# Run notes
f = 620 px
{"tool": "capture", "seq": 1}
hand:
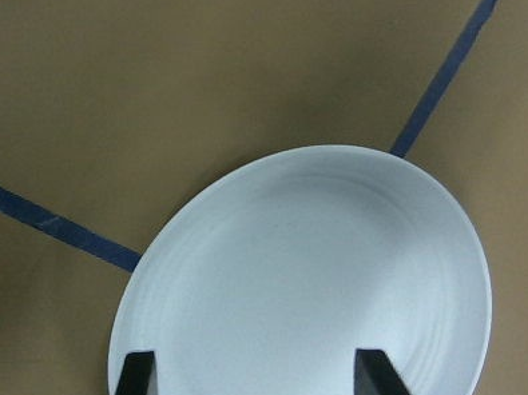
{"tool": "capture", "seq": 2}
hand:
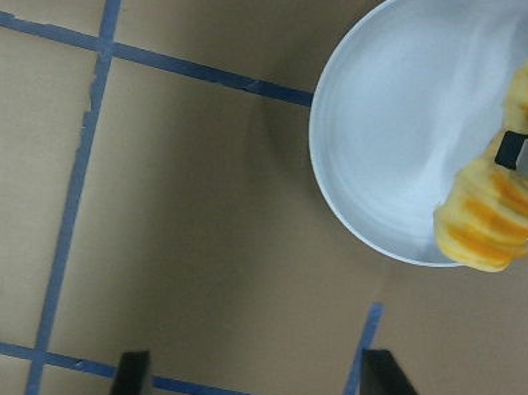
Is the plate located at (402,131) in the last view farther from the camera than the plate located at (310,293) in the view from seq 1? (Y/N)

Y

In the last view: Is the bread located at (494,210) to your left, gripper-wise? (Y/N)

N

